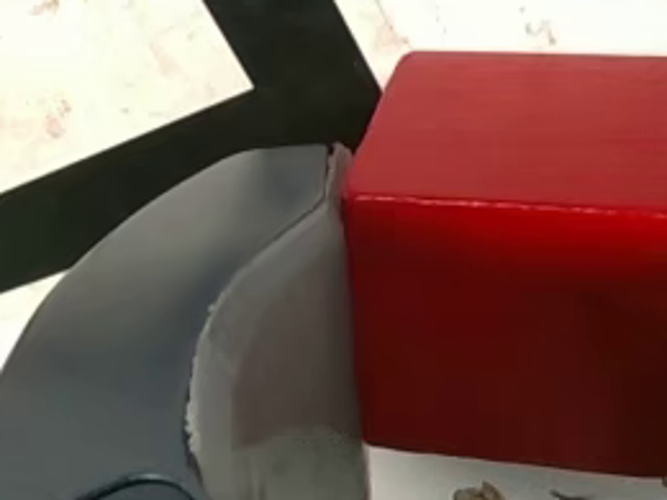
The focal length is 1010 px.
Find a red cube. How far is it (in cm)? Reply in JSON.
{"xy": [529, 306], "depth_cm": 11.2}
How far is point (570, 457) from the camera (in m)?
0.12
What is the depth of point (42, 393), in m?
0.08
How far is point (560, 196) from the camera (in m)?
0.11
